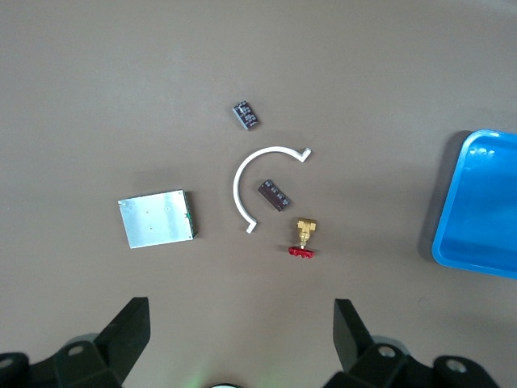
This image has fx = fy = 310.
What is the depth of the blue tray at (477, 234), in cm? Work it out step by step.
True size ≈ 26.1 cm
Edge pixels: (473, 270), (497, 132)
Apparent size = √((497 - 473)² + (270 - 132)²) = 140 px
Distance = focal length × true size / apparent size = 310 × 26.1 / 140 = 57.8 cm
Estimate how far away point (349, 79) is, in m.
0.577
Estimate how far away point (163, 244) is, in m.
0.650
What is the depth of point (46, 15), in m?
0.576
